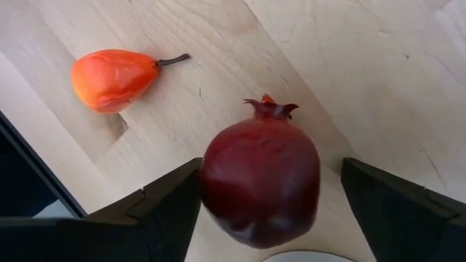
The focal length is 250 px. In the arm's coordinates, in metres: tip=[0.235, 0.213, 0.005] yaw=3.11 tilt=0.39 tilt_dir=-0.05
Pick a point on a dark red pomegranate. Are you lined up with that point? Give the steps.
Dark red pomegranate: pixel (261, 169)
Spot straight below the gripper: (272, 167)
Offset right in the picture: about 0.005 m, ignoring height (the point only appears left of the landing spot because of the viewpoint)
Offset up in the picture: about 0.015 m
Picture right, in the arm's axes = (cos(yaw), sin(yaw)) = (cos(3.11), sin(3.11)) = (-1.000, 0.032)
Picture up, in the arm's axes = (-sin(yaw), cos(yaw)) = (-0.032, -1.000)
Move = offset right * picture right + offset up * picture up = 0.005 * (-1.000, 0.032) + 0.015 * (-0.032, -1.000) = (-0.005, -0.015) m
New position = tip + move = (0.235, 0.213) + (-0.005, -0.015) = (0.230, 0.198) m
Distance to move = sqrt((-0.005)^2 + (-0.015)^2) = 0.016 m
Lined up (within 0.02 m)? 0.016 < 0.02, so yes
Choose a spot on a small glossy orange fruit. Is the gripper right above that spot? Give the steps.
Small glossy orange fruit: pixel (113, 73)
Spot straight below the gripper: (272, 167)
Offset right in the picture: about -0.064 m
Offset up in the picture: about 0.040 m
Picture right, in the arm's axes = (cos(yaw), sin(yaw)) = (cos(3.11), sin(3.11)) = (-1.000, 0.032)
Picture up, in the arm's axes = (-sin(yaw), cos(yaw)) = (-0.032, -1.000)
Move = offset right * picture right + offset up * picture up = -0.064 * (-1.000, 0.032) + 0.040 * (-0.032, -1.000) = (0.063, -0.042) m
New position = tip + move = (0.235, 0.213) + (0.063, -0.042) = (0.298, 0.171) m
Distance to move = sqrt(0.063^2 + (-0.042)^2) = 0.076 m
Lined up (within 0.02 m)? 0.076 >= 0.02, so no
